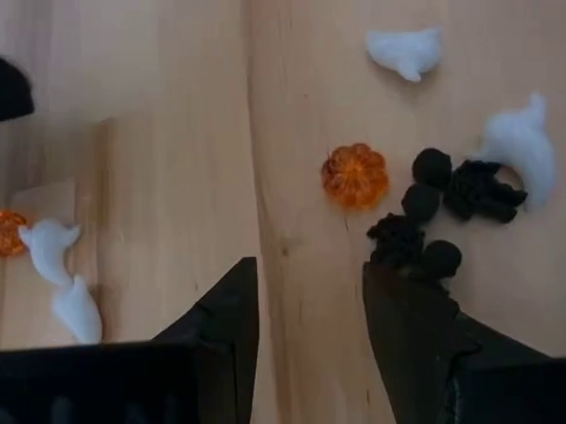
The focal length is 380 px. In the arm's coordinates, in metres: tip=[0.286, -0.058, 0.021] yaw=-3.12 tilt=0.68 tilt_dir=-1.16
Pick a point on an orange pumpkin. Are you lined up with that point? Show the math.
Orange pumpkin: pixel (354, 170)
Spot straight below the gripper: (348, 289)
Offset right in the image ≈ 0.006 m
Offset up in the image ≈ 0.040 m
Image right, in the arm's axes = (cos(yaw), sin(yaw)) = (cos(-3.12), sin(-3.12)) = (-1.000, -0.022)
Image up, in the arm's axes = (-sin(yaw), cos(yaw)) = (0.022, -1.000)
Move = offset right · image right + offset up · image up = 0.006 · (-1.000, -0.022) + 0.040 · (0.022, -1.000) = (-0.005, -0.040) m
Goal = tip + move = (0.286, -0.058) + (-0.005, -0.040) = (0.281, -0.098) m
Distance to move = √((-0.005)² + (-0.040)²) = 0.040 m
Lined up (within 0.02 m)? 0.040 ≥ 0.02, so no
